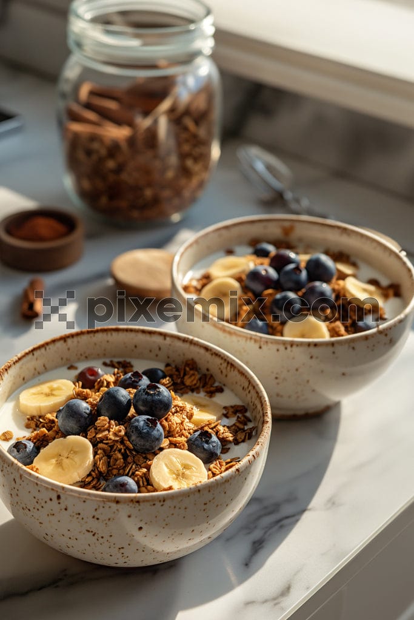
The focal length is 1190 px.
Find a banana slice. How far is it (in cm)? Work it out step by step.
Location: (66, 459)
Edge pixels: (35, 466), (93, 452)
Apparent size = √((93 − 35)² + (466 − 452)²) = 60 px
True size ≈ 3.2 cm
Distance from the camera = focal length × true size ÷ apparent size = 1190 × 3.2 ÷ 60 = 63.5 cm
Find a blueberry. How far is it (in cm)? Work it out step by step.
Location: (114, 404)
Edge pixels: (98, 415), (128, 394)
Apparent size = √((128 − 98)² + (415 − 394)²) = 37 px
True size ≈ 2.1 cm
Distance from the camera = focal length × true size ÷ apparent size = 1190 × 2.1 ÷ 37 = 67.5 cm
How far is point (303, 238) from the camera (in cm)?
86.7
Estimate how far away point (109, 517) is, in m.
0.612
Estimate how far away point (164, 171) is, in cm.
98.9
